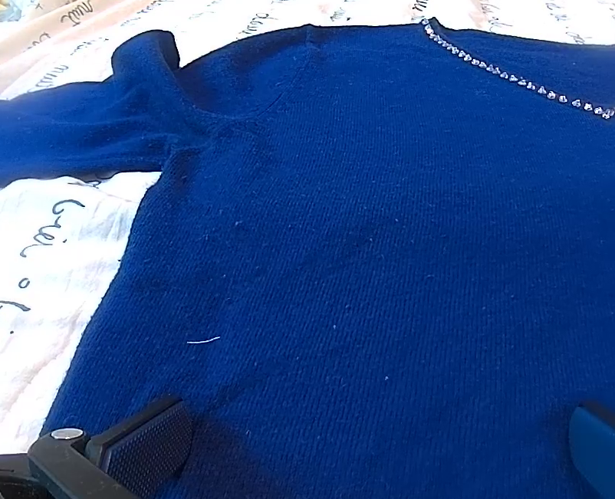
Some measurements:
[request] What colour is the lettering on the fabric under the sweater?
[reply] The lettering is dark, close to black.
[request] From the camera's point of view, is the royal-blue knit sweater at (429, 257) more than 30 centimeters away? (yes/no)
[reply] No.
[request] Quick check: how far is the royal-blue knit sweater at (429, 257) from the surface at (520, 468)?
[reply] Approx. 8.5 centimeters.
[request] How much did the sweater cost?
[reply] The photo doesn't show what the sweater cost, so I can't tell.
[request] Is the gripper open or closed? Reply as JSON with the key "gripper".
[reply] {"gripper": "open"}
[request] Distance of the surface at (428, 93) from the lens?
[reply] Approx. 30.8 centimeters.
